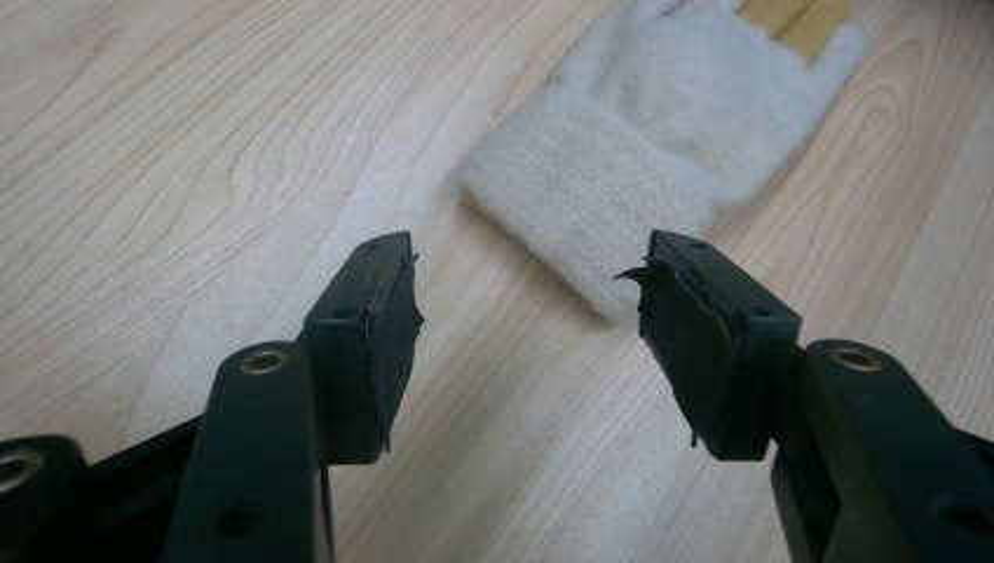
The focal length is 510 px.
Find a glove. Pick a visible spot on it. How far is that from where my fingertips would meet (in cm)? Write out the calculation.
Where the fingertips would meet: pixel (519, 259), depth ≈ 10.8 cm
Glove: pixel (681, 102), depth ≈ 16.7 cm
Forward = object depth − fingertip depth = 16.7 − 10.8 = 5.9 cm
Right of the fingertips ≈ 5.6 cm
Down from the fingertips ≈ -5.4 cm
Total distance = √(forward² + right² + down²) = √(5.9² + 5.6² + (-5.4)²) = 9.8 cm
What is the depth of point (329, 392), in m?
0.077
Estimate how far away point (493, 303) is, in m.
0.160
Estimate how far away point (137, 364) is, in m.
0.141
